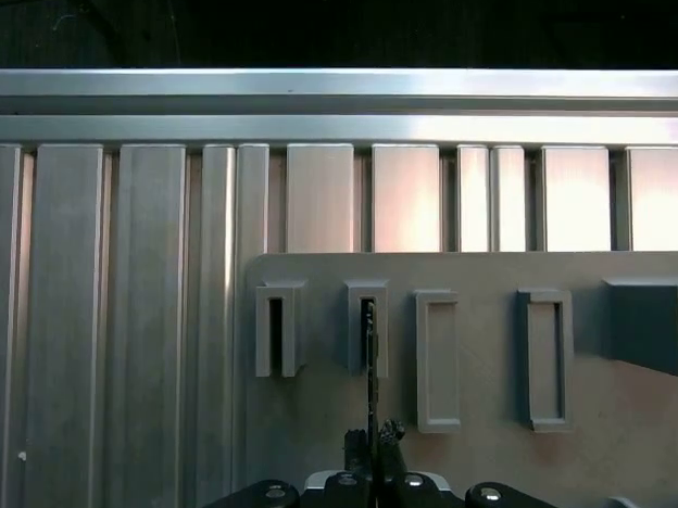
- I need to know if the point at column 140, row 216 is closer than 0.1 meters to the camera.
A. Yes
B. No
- B
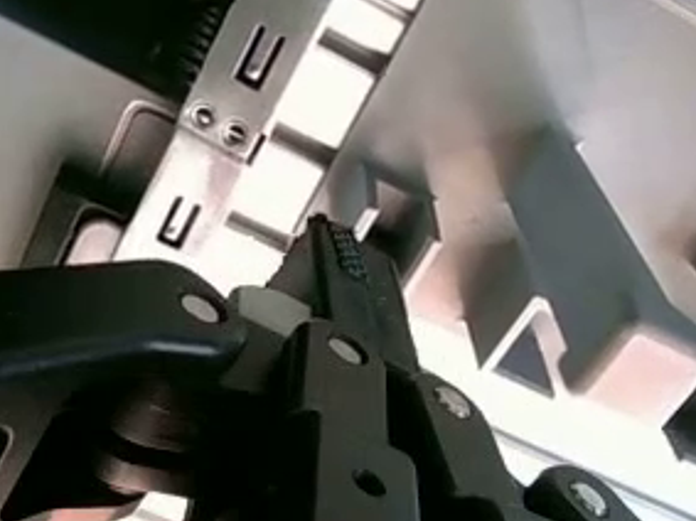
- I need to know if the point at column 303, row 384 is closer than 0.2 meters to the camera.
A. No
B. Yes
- B
